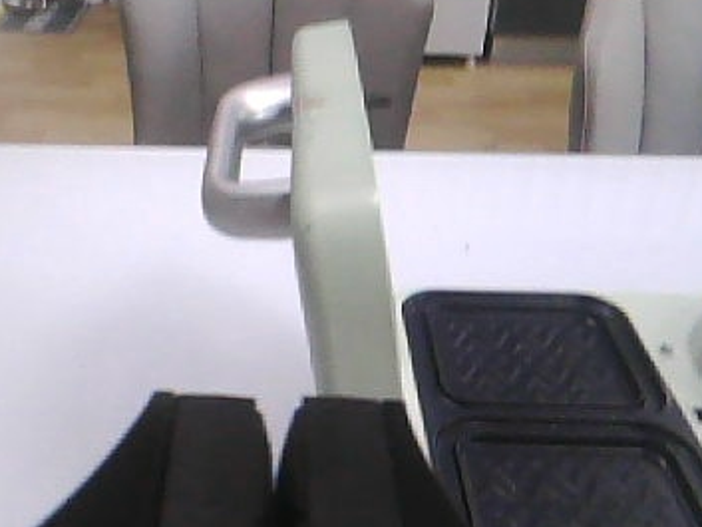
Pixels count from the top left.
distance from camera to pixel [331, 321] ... 33.7cm
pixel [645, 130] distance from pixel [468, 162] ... 58.1cm
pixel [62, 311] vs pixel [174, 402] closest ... pixel [174, 402]
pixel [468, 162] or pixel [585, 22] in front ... pixel [468, 162]
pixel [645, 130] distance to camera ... 144.0cm
